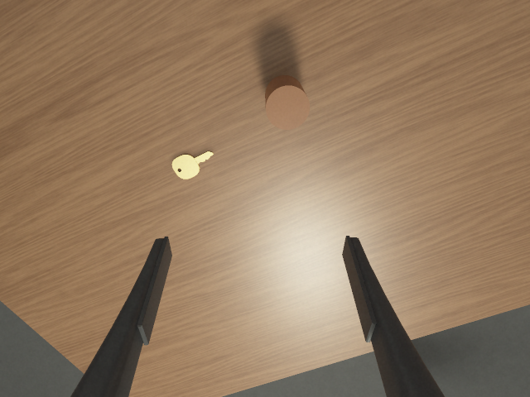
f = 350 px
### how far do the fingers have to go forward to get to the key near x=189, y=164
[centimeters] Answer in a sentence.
Along the tool axis, the key near x=189, y=164 sits beyond the tool tip by 20.4 cm.

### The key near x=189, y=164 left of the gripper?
Yes

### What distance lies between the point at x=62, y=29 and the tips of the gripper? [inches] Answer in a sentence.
Measured at the fingertips, my distance to the point at x=62, y=29 is 10.9 in.

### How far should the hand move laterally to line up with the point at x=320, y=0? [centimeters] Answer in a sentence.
The lateral shift required before the jaws line up with the point at x=320, y=0 is 5.1 cm to the right.

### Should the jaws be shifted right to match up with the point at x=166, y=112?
No

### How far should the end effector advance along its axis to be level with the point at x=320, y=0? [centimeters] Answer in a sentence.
The remaining forward travel before the fingers are even with the point at x=320, y=0 is 22.6 cm.

